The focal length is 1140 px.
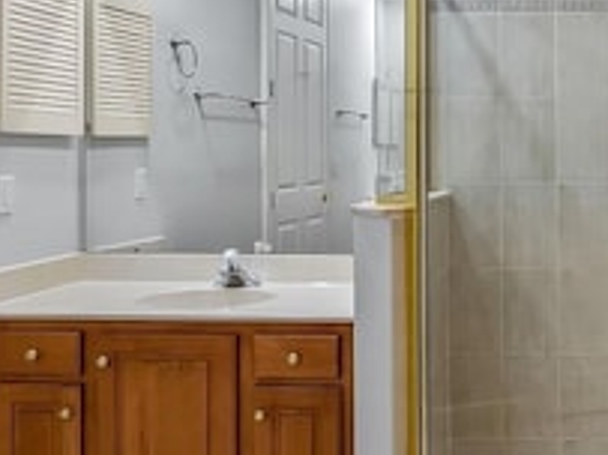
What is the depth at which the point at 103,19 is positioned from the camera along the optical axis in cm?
380

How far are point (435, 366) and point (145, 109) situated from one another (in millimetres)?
1488

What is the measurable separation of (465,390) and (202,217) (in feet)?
4.23

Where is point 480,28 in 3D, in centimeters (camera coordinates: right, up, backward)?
(45, 50, -287)

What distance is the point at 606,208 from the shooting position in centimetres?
264

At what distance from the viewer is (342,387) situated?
3.08 meters

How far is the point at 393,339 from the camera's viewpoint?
278 centimetres

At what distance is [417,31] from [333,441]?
1.11 meters

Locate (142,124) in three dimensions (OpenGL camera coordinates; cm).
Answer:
(-53, 34, -380)

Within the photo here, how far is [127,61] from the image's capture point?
3794 millimetres

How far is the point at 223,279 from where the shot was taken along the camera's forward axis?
3657 mm

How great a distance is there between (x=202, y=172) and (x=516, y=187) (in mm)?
1300

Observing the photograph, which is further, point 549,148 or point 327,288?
point 327,288

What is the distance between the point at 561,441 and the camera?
278cm

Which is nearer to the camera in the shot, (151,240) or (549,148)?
(549,148)

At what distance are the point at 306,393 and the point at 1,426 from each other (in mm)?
870

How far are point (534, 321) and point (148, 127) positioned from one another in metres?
1.57

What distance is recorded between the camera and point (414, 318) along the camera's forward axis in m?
2.81

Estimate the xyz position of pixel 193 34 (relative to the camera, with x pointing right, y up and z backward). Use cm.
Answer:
(-36, 63, -378)

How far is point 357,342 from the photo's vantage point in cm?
285
